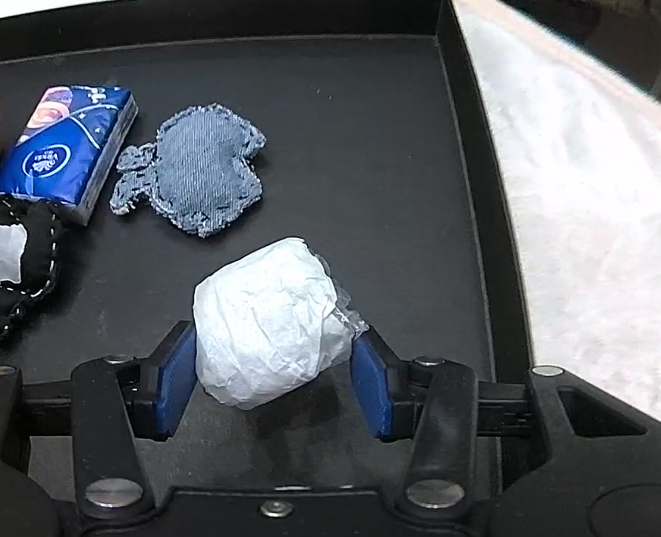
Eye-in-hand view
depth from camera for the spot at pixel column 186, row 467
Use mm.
172
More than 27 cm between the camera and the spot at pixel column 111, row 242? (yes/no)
no
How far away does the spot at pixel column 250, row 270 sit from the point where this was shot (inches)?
5
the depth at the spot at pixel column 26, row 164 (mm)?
206
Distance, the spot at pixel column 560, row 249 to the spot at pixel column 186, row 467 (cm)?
16
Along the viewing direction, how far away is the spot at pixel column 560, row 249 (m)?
0.21
